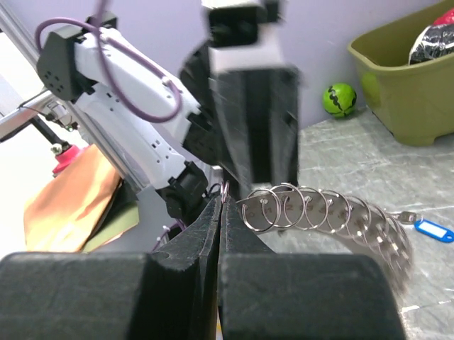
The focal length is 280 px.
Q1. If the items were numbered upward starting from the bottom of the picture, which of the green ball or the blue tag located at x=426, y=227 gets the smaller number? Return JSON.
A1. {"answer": "the blue tag"}

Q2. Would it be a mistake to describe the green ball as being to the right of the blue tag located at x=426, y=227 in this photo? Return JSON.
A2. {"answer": "yes"}

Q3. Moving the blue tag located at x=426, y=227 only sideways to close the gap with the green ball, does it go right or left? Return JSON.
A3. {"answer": "left"}

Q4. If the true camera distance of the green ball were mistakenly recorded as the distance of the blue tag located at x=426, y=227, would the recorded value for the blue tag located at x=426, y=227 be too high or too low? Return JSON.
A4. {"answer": "too high"}

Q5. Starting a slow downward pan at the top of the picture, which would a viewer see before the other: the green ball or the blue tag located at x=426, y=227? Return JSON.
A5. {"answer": "the green ball"}

